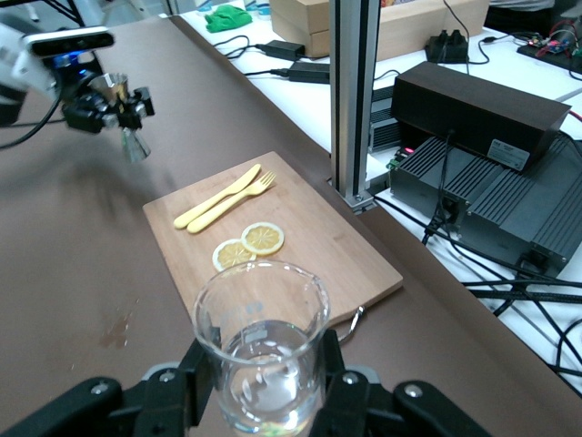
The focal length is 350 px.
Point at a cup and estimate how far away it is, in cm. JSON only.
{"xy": [261, 313], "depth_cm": 16.6}
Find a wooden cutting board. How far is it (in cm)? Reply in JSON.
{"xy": [322, 243], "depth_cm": 46.5}
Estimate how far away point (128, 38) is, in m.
1.15
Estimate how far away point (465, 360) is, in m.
0.36
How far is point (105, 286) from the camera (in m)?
0.47
